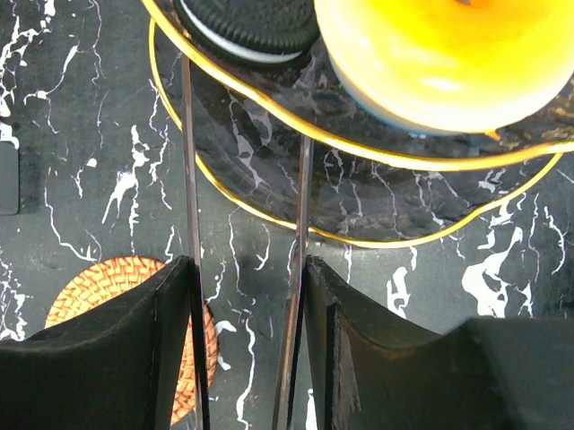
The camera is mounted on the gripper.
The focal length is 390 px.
Query: Taking the black sandwich cookie at (x=254, y=23) as the fixed target, in which direction, right or left, must the round yellow-orange pastry at (x=451, y=55) travel within the frame?
Result: left
Query: Moving the gripper 5 centimetres ahead, are its fingertips left short of the black sandwich cookie at (x=254, y=23)?
Result: no
